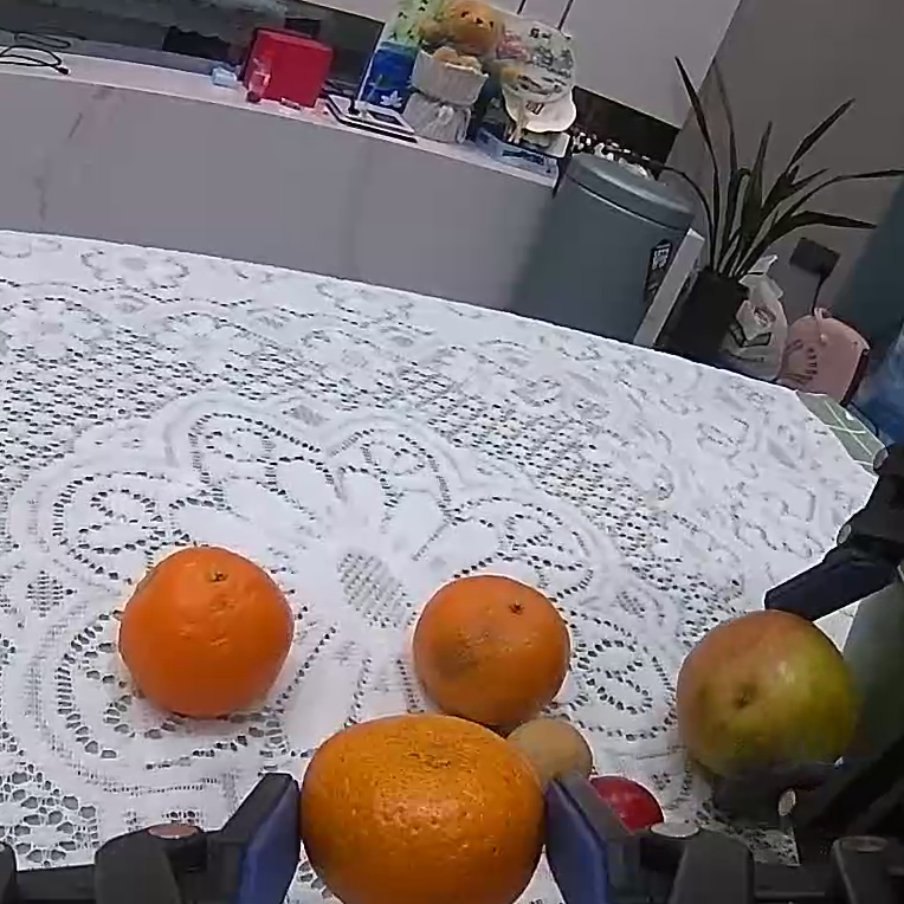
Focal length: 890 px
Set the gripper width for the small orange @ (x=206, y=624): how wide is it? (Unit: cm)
Approx. 4.4 cm.
